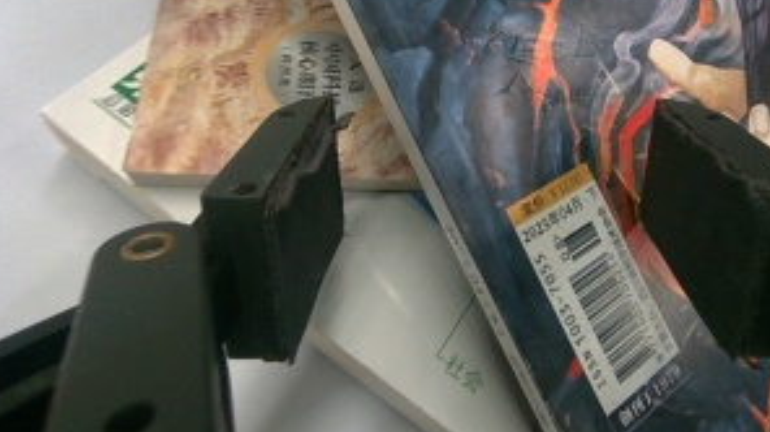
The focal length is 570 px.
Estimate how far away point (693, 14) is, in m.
0.119
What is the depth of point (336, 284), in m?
0.112
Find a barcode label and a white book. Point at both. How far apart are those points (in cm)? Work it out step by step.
Barcode label: pixel (563, 219), depth ≈ 10.2 cm
White book: pixel (399, 326), depth ≈ 11.0 cm
Offset across the image ≈ 3.8 cm
Depth offset = 11.0 − 10.2 = 0.8 cm
Straight-line distance = √(offset across the image² + depth offset²) = √(3.8² + 0.8²) = 3.9 cm
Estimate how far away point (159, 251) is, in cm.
6.6
